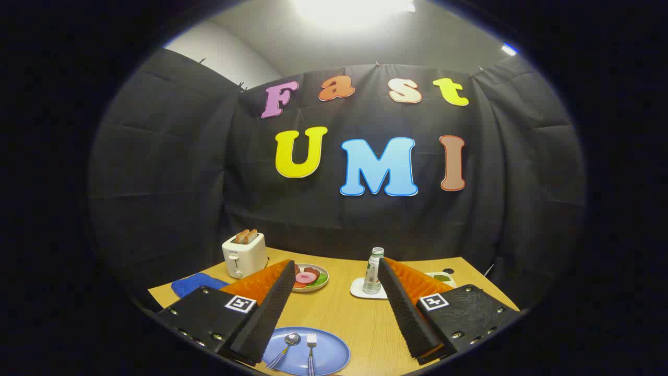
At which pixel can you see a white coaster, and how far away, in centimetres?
<360, 290>, 51.7 cm

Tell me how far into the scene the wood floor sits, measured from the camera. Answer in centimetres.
no wood floor in this image

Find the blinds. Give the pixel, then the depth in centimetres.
blinds not found

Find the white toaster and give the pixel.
<244, 256>

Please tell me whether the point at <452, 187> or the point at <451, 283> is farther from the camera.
point at <452, 187>

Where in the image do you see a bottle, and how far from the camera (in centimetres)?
<372, 271>, 48.5 cm

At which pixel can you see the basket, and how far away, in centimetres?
no basket in view

